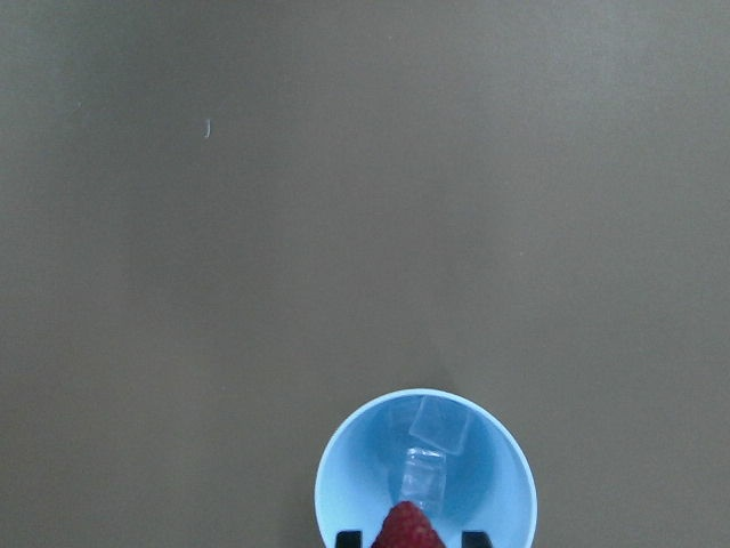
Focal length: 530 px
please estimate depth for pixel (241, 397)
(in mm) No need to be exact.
Around 281 mm.
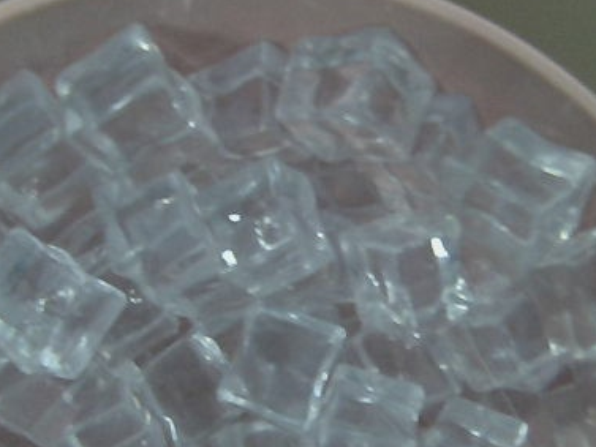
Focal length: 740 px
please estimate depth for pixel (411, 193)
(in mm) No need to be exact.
Around 163 mm.
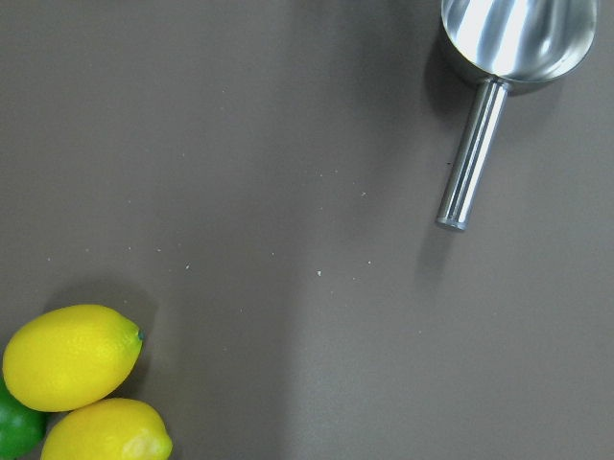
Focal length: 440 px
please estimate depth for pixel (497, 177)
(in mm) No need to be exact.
Around 315 mm.
